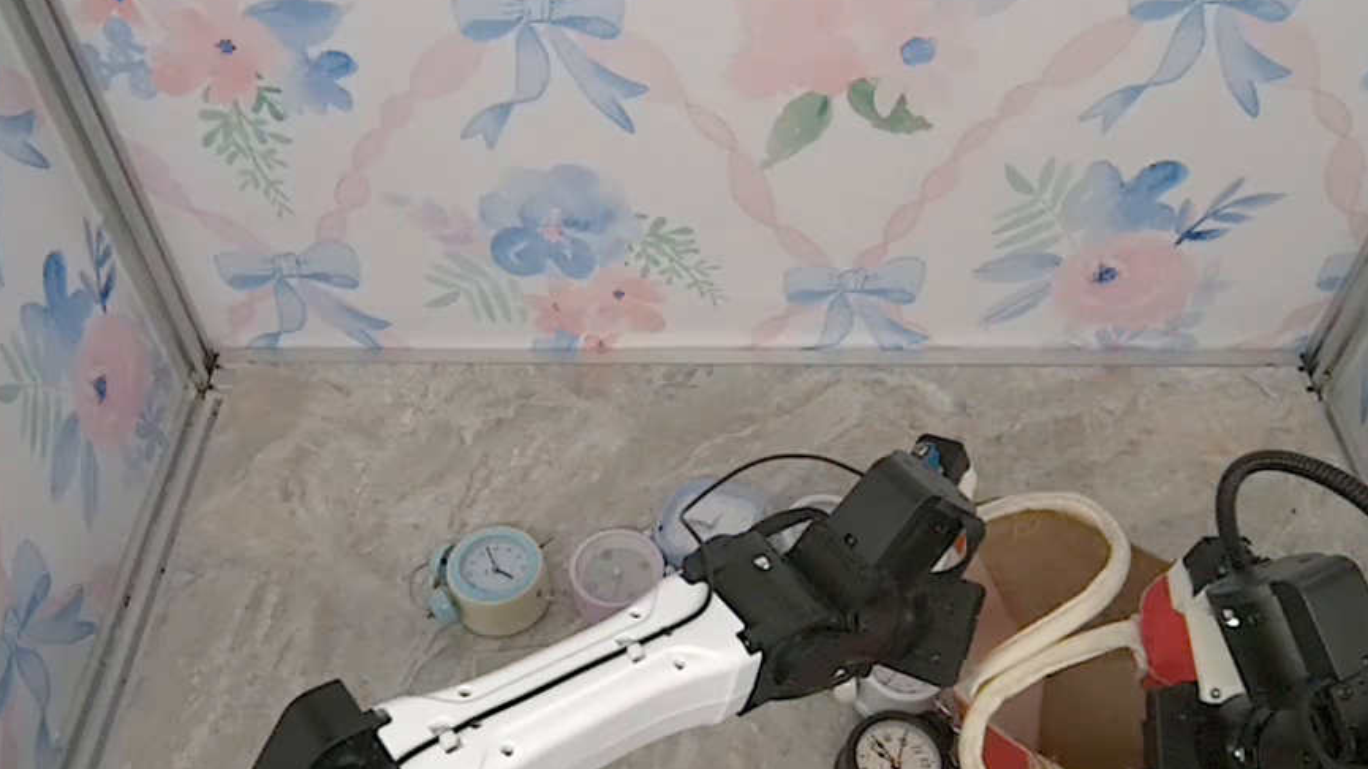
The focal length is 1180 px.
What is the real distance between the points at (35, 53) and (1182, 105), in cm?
96.8
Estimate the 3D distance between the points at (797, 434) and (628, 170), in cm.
30.3
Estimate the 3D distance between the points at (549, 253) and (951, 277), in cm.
40.8
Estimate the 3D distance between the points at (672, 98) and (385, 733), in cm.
72.3
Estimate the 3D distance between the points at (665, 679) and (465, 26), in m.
0.679
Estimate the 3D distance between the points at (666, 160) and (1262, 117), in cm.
53.8
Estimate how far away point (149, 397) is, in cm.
120.7
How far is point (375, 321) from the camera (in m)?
1.240
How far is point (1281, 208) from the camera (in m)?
1.132
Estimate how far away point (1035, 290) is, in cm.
121.8
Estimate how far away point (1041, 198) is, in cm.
113.1
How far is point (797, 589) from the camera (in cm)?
59.4
